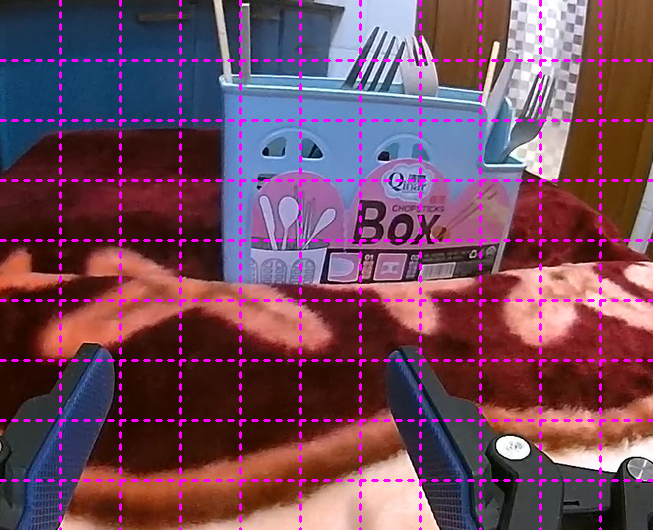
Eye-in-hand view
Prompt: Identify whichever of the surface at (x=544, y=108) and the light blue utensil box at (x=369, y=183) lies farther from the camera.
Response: the surface at (x=544, y=108)

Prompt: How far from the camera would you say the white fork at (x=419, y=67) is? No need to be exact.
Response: approx. 290 millimeters

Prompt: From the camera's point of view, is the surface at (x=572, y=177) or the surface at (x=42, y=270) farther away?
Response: the surface at (x=572, y=177)

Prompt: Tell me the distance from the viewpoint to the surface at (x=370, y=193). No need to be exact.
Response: approx. 256 millimeters

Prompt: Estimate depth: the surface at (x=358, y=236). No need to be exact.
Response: approx. 268 millimeters

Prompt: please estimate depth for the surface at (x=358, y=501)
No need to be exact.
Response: approx. 152 millimeters

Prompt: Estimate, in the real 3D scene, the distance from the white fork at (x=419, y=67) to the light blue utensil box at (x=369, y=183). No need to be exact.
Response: approx. 101 millimeters

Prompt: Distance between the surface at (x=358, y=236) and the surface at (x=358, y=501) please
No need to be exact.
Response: approx. 152 millimeters

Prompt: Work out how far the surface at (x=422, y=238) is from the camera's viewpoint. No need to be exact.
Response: approx. 279 millimeters

